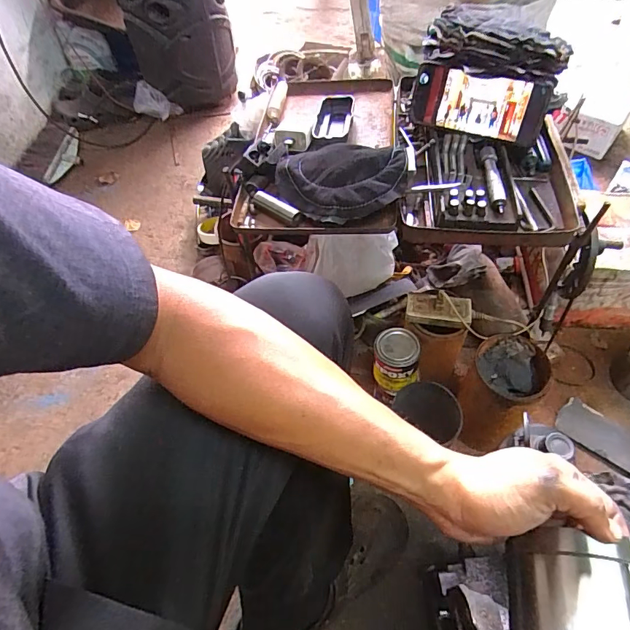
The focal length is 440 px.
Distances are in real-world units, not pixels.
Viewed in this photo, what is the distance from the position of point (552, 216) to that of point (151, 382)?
49.4 centimetres

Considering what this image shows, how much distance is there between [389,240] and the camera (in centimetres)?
77.9

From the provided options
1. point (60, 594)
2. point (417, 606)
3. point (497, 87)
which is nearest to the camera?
point (60, 594)

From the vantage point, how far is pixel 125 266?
277mm

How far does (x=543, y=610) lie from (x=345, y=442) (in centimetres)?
15.7

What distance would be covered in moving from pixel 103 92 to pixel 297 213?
1.133 meters

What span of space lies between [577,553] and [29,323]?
34.1 cm

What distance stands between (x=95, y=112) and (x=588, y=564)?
5.022ft

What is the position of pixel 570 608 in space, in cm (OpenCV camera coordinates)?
(15.3, 17.4, 26.1)

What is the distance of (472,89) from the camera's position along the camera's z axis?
0.528m

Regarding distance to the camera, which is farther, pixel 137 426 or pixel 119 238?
pixel 137 426

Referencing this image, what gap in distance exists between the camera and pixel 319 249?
76.5cm

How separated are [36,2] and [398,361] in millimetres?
1437

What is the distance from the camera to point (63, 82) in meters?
1.369

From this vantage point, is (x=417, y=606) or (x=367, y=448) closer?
(x=367, y=448)

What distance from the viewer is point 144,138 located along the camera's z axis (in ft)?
4.004

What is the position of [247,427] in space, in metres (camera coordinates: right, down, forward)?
(-0.047, 0.079, 0.321)

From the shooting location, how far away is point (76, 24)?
134.9 centimetres

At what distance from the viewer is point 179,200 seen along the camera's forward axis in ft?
3.647

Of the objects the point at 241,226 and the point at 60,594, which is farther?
the point at 241,226

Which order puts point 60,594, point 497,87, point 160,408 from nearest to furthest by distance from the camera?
point 60,594 → point 160,408 → point 497,87

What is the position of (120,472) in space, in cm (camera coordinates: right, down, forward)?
(-15.1, 12.2, 36.4)

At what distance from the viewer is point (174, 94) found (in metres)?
1.380
